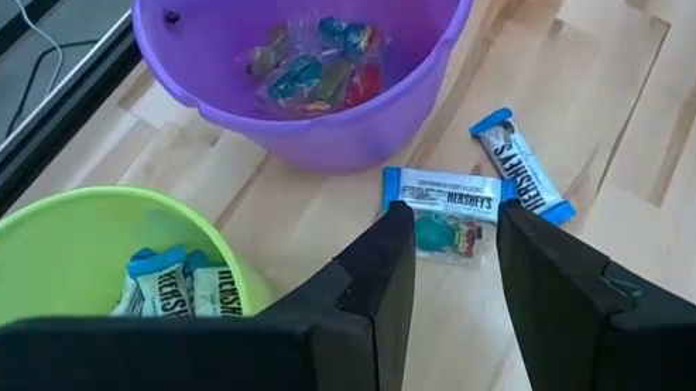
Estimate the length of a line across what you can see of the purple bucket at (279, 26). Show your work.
Physical size ≈ 15.8 cm
Endpoints: (134, 26), (462, 26)
Apparent size = 462 - 134 = 328 px
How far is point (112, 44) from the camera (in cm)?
35.0
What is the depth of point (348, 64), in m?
0.345
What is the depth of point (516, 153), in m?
0.329
